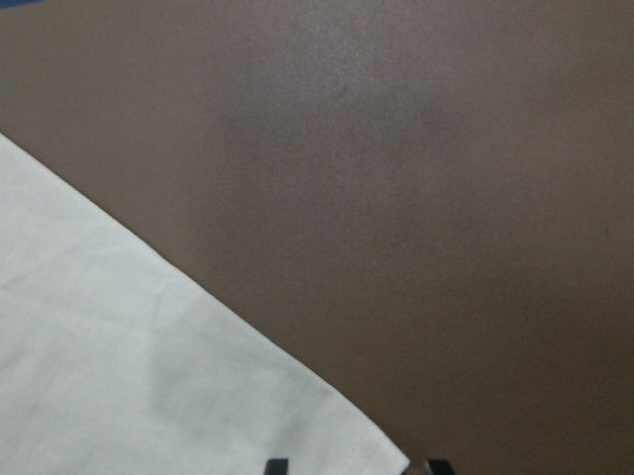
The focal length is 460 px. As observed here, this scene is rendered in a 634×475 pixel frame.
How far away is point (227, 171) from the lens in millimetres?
197

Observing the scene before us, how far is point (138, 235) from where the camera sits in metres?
0.20

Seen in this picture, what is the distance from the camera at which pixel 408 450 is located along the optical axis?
174mm

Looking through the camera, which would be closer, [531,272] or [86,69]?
[531,272]

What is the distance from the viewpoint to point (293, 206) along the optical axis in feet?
0.63

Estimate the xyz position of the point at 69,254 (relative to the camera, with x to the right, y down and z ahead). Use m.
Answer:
(-0.107, 0.008, 0.197)

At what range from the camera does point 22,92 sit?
0.21 metres

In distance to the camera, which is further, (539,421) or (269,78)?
(269,78)

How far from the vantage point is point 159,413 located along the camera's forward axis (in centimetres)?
18.4

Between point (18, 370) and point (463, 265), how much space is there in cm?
19.0

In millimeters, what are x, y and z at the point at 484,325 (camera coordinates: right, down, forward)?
(65, 35, 178)

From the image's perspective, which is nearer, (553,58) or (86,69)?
(553,58)

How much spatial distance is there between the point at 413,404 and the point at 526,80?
0.456 ft

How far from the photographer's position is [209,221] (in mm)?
194

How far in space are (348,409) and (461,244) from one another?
7.8cm

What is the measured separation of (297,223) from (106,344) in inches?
3.70

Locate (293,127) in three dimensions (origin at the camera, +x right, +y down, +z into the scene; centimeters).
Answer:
(-1.1, -4.7, 19.6)

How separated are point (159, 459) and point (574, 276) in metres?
0.18

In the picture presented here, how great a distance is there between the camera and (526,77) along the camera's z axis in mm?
190

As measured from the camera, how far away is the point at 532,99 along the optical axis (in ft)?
0.62

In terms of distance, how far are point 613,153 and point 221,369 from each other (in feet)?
0.59
